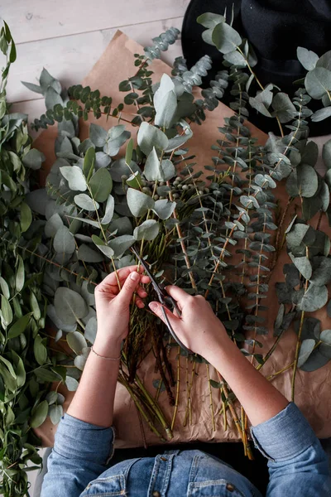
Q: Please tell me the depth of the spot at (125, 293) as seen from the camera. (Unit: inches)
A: 47.3 in
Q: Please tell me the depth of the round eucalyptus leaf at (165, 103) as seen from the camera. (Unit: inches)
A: 46.9 in
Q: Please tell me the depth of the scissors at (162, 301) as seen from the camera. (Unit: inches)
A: 47.0 in
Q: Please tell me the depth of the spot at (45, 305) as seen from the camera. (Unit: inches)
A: 53.5 in
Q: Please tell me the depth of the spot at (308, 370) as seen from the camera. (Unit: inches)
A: 53.3 in
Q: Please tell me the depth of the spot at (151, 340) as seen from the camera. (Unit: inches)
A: 54.2 in
